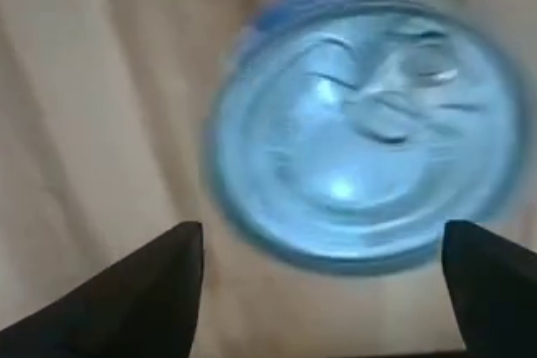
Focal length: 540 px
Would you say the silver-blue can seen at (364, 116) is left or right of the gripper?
right
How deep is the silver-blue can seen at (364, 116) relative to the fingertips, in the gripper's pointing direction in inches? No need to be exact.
about 2 in
